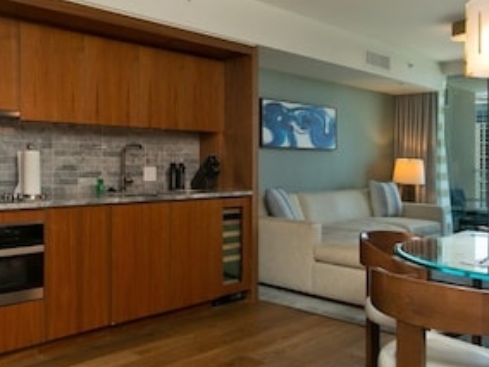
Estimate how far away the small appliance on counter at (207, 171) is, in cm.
473.0
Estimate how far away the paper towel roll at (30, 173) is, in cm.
357.2
